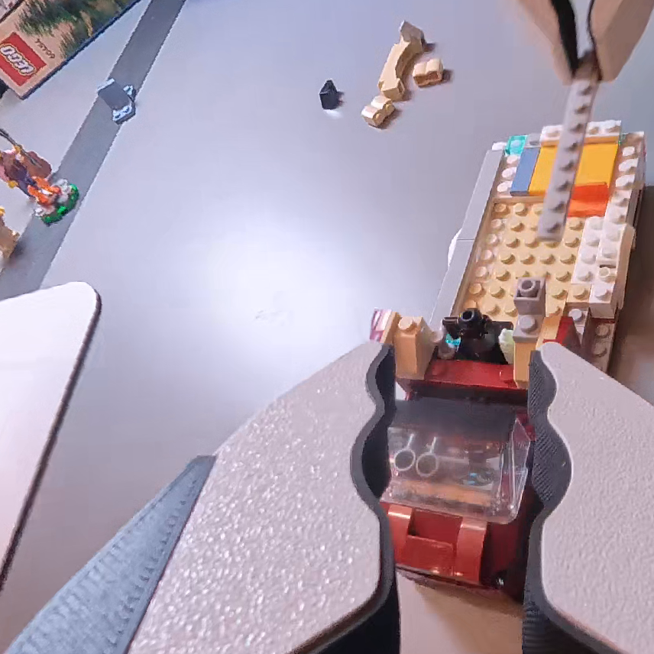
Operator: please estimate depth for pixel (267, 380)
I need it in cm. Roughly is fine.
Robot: Somewhere near 29 centimeters.
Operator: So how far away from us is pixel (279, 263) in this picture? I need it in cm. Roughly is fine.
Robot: Looks like 34 centimeters.
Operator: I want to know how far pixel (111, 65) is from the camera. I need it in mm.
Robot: I'd estimate 591 millimeters.
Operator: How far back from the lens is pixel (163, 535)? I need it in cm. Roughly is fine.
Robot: It's roughly 8 centimeters from the lens.
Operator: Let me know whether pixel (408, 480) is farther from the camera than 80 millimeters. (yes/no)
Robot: Yes.
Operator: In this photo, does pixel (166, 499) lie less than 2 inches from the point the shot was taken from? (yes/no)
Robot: No.
